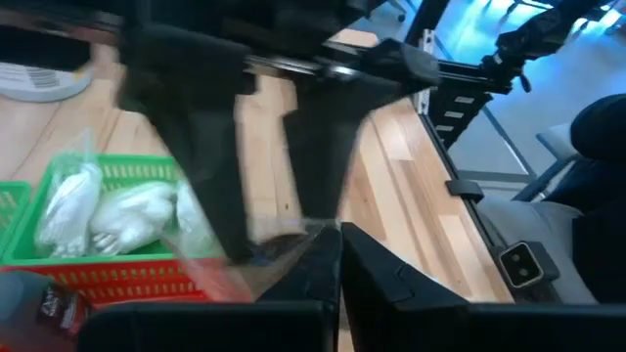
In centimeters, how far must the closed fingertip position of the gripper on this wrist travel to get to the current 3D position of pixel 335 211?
2.6

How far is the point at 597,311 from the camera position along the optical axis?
3.5 centimetres

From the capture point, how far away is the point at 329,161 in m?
0.13

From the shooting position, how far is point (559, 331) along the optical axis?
35 millimetres

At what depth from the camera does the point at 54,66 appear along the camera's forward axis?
4.41 inches

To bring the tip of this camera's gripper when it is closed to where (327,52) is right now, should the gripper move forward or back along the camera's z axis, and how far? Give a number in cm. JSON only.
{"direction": "forward", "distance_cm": 2.4}

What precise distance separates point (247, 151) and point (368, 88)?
31.7 centimetres

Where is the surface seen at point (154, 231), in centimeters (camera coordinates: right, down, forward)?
(-14.9, 4.9, 29.2)

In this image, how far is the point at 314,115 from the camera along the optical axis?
14.4 cm

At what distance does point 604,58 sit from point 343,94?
5421 mm

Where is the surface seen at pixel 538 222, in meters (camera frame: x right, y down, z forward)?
(0.507, 0.099, 0.712)

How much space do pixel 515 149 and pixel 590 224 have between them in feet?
5.55

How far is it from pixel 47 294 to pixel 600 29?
661.7 centimetres

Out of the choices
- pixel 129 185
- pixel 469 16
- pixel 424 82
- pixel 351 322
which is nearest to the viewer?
pixel 351 322

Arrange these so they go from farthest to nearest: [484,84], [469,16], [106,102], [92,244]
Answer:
[469,16]
[484,84]
[106,102]
[92,244]

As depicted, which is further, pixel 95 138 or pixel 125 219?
pixel 95 138

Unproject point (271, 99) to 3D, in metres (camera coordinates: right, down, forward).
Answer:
(-0.070, -0.128, 0.511)

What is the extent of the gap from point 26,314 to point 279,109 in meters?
0.39

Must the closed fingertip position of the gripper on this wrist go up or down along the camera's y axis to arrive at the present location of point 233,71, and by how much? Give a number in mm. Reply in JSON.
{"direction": "up", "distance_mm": 53}

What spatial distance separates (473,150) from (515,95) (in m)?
1.12

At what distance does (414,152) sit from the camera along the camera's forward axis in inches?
20.11

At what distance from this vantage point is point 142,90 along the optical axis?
0.347 feet

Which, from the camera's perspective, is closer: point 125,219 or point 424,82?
point 424,82

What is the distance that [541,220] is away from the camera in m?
0.72

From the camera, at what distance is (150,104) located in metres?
0.11

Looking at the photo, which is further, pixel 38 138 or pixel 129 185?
pixel 38 138

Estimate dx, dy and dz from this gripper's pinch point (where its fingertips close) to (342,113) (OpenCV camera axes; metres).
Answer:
(0.002, -0.046, 0.023)
